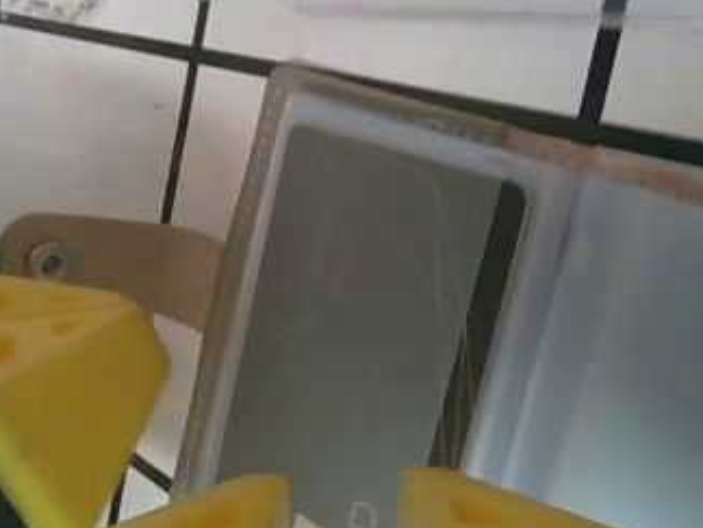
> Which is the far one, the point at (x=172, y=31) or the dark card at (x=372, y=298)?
The point at (x=172, y=31) is more distant.
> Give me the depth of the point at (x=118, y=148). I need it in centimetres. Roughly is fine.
Somewhere near 22 cm.
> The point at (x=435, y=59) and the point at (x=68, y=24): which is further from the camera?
The point at (x=68, y=24) is the more distant one.
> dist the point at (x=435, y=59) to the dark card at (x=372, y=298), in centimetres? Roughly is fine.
My estimate is 4 cm.
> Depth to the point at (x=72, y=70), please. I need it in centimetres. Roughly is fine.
That's 23 cm.
